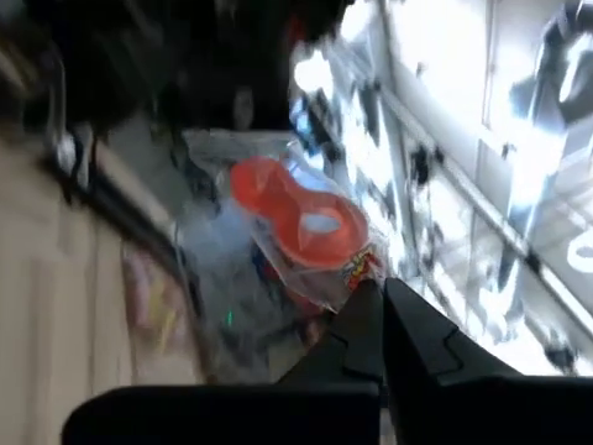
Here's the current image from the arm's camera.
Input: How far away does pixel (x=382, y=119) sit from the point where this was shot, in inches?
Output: About 195.5in from the camera.
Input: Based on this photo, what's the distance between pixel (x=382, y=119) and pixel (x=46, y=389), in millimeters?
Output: Around 5008mm.
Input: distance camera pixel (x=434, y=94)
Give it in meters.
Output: Maybe 4.010m.
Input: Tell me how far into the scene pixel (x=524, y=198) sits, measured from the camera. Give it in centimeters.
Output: 329.8cm or so.
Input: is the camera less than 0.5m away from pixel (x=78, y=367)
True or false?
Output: true
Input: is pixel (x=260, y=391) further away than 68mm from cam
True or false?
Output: false
